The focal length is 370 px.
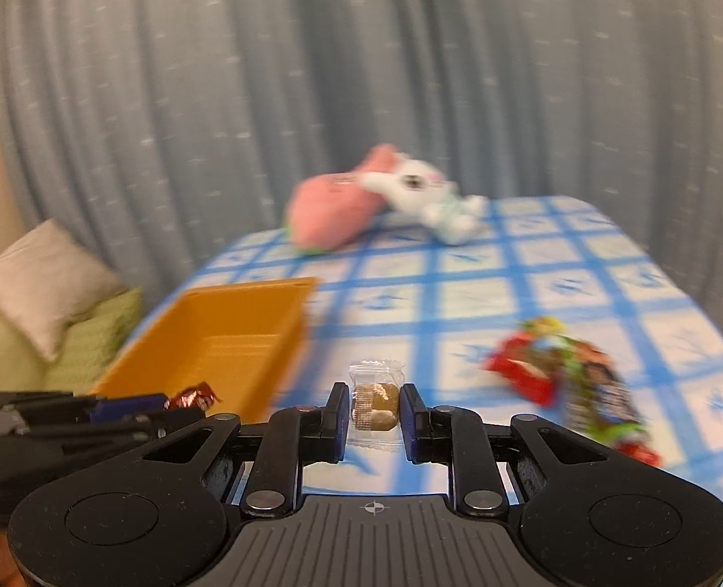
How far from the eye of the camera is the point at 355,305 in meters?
0.487

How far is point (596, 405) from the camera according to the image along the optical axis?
0.737 feet

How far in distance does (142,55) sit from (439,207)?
895 mm

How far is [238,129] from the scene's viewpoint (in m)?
0.811

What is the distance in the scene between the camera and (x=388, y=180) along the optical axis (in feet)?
1.819

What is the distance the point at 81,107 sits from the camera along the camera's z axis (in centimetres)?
82.8

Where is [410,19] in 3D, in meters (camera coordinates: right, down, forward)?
(0.094, -0.564, 0.609)

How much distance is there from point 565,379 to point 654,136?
74.4 cm

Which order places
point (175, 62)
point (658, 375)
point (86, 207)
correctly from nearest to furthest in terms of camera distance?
point (658, 375)
point (175, 62)
point (86, 207)

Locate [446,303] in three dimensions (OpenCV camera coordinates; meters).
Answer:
(0.103, 0.012, 0.444)

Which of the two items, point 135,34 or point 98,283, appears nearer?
point 135,34

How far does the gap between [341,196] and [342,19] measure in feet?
1.567

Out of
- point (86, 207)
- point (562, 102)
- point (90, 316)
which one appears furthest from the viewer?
point (86, 207)

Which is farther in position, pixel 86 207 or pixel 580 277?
pixel 86 207

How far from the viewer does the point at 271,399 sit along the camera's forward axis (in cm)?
35.7

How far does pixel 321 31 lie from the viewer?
70.8 centimetres

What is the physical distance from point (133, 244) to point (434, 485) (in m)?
1.198

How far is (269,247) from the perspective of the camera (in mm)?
772

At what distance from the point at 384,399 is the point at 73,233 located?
1458 millimetres

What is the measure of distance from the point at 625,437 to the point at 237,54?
964 millimetres

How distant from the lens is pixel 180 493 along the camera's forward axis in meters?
0.054

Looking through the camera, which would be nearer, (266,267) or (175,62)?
(266,267)

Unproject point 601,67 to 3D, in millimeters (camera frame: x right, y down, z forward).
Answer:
(519, -502, 576)
